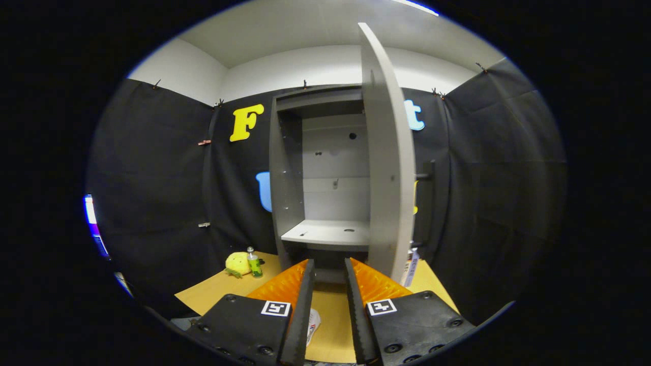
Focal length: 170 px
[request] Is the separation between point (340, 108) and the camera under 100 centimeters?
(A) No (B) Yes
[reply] (B) Yes
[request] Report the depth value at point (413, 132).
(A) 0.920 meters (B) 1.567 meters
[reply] (A) 0.920 meters
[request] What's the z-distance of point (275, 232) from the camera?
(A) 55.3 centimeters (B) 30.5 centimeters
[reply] (A) 55.3 centimeters
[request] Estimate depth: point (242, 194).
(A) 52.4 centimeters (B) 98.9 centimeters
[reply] (B) 98.9 centimeters
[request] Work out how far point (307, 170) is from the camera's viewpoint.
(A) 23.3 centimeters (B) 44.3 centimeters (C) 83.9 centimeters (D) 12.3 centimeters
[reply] (C) 83.9 centimeters
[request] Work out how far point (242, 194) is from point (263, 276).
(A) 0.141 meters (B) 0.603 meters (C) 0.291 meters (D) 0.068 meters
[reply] (B) 0.603 meters
